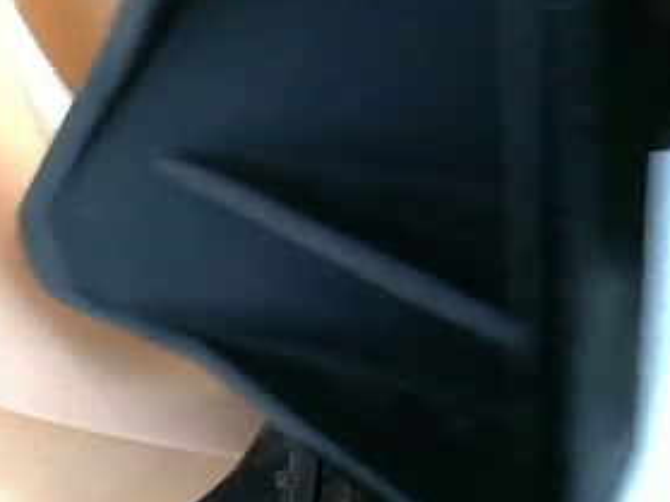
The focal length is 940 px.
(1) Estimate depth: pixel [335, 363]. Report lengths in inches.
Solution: 3.6 inches
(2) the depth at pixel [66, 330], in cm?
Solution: 15.4 centimeters
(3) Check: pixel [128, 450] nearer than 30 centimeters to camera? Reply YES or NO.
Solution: YES
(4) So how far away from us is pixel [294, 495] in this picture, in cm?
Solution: 9.9 centimeters
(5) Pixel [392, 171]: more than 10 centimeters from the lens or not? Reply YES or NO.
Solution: NO
